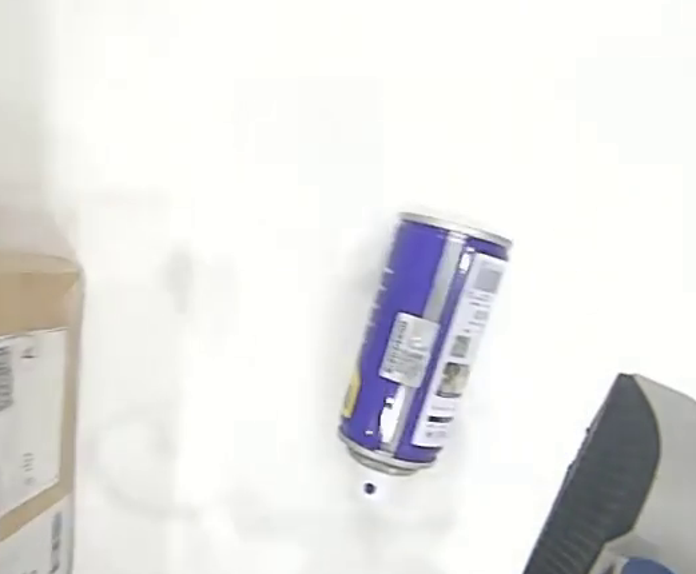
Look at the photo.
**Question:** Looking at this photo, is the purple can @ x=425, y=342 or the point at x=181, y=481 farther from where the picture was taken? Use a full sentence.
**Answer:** Of the purple can @ x=425, y=342 and the point at x=181, y=481, the one sitting further away is the point at x=181, y=481.

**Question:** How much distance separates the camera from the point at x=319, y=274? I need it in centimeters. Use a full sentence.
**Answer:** The distance between the lens and the point at x=319, y=274 is 28.6 centimeters.

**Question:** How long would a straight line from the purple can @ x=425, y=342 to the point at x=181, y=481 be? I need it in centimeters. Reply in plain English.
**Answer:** Straight-line distance, the purple can @ x=425, y=342 to the point at x=181, y=481: 14.4 centimeters.

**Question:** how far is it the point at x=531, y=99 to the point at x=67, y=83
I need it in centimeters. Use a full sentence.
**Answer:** Between the point at x=531, y=99 and the point at x=67, y=83, the distance is 20.2 centimeters.

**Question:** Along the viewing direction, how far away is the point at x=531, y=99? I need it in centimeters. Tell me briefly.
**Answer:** The depth of the point at x=531, y=99 is 27.4 centimeters.

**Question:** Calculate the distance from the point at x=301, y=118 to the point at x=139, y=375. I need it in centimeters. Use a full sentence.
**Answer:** The point at x=301, y=118 and the point at x=139, y=375 sit about 14.0 centimeters from each other.

